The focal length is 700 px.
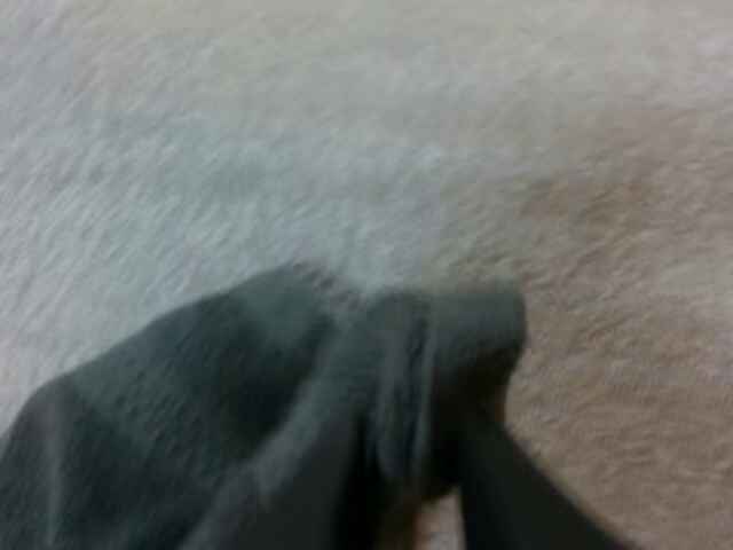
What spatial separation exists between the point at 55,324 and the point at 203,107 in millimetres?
95

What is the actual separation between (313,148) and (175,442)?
11.2 cm

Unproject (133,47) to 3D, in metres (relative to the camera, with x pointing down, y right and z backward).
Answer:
(-0.090, -0.091, -0.265)

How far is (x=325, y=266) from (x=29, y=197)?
112 millimetres

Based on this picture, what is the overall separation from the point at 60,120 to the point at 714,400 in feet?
0.825

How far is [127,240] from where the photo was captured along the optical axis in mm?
253

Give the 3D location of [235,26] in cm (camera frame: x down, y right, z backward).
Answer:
(-9.7, -5.2, -26.3)

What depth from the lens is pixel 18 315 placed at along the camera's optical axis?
0.250 metres

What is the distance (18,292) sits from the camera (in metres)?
0.251

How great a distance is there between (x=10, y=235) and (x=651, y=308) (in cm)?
22.7

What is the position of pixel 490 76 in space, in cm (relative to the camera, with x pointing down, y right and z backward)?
(-7.6, 4.2, -25.3)

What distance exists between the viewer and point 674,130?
24.6cm

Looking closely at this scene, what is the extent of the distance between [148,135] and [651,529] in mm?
221

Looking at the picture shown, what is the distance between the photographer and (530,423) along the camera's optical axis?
23.4 centimetres

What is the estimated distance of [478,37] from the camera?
255 millimetres

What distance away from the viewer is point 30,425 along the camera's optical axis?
23.6 cm

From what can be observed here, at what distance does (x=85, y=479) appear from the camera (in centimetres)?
22.3

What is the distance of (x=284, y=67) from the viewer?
0.259 m
